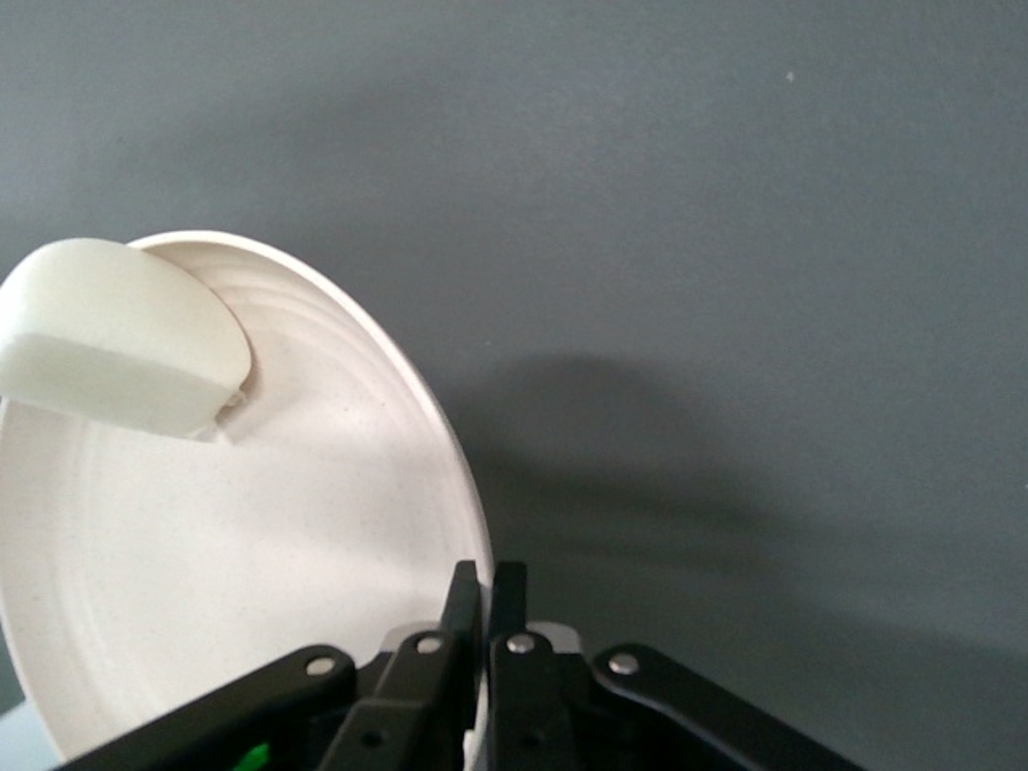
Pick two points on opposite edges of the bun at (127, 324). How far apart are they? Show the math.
Actual span ~ 4.9 cm
Edge pixels: (105, 424), (143, 253)
Span in pixels = sqrt((143 - 105)**2 + (424 - 253)**2) = 175 px
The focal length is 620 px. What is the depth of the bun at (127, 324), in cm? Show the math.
Depth = focal length * actual span / span in pixels = 620 * 4.9 / 175 = 17.4 cm
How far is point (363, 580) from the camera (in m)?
0.189
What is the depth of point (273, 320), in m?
0.183
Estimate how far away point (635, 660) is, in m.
0.110
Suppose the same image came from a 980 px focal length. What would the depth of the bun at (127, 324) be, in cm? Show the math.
Depth = focal length * actual span / span in pixels = 980 * 4.9 / 175 = 27.4 cm
